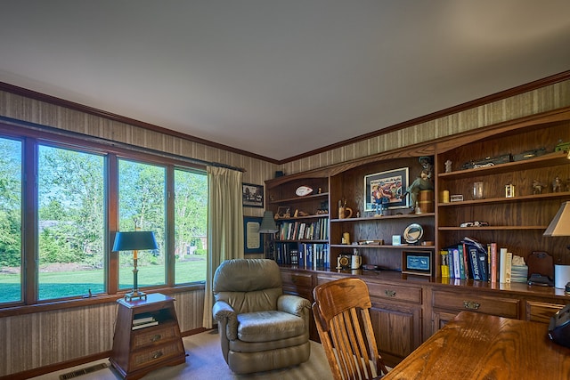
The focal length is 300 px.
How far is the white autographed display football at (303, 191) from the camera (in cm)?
425.4
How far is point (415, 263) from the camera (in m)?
2.99
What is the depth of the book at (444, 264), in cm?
277.9
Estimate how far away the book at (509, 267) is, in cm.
243.8
